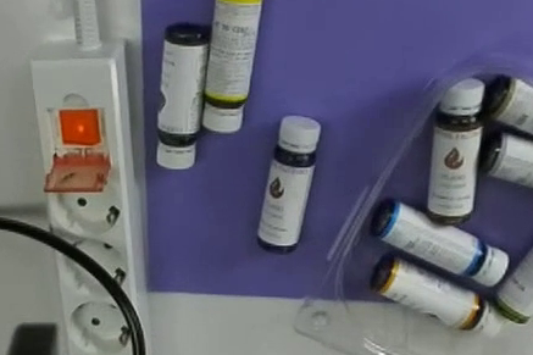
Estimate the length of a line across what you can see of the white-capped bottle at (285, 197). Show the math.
Actual size: about 7.9 cm
Endpoints: (275, 249), (302, 116)
Size in pixels = sqrt((302 - 275)^2 + (249 - 116)^2) = 136 px
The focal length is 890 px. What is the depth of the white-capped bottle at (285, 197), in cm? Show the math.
Depth = focal length * actual size / size in pixels = 890 * 7.9 / 136 = 51.7 cm
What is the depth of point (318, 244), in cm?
54.2
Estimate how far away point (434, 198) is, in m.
0.495
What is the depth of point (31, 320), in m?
0.603
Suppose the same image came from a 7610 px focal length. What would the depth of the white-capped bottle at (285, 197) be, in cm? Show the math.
Depth = focal length * actual size / size in pixels = 7610 * 7.9 / 136 = 442.1 cm
